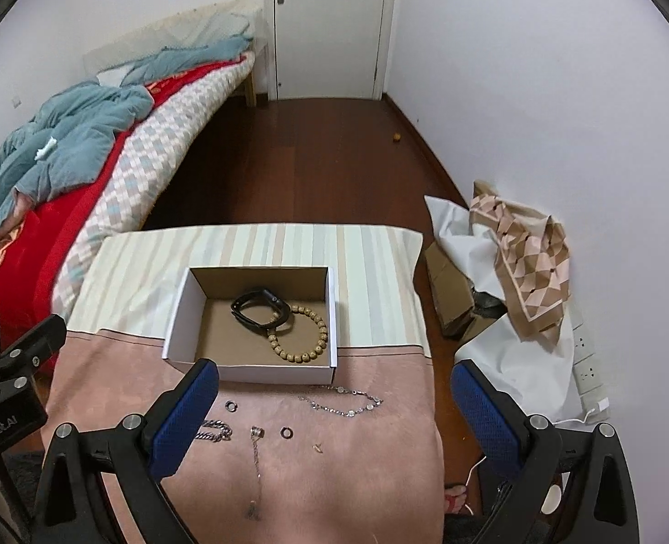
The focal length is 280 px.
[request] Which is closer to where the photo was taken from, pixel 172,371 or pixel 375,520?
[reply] pixel 375,520
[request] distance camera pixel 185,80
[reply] 97.2 cm
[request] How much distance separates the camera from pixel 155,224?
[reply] 106.2 cm
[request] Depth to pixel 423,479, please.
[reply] 24.2 cm
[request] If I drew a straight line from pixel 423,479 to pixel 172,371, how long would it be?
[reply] 33.1 cm
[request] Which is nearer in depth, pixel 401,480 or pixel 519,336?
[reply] pixel 401,480
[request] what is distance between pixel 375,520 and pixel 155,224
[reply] 128.9 cm
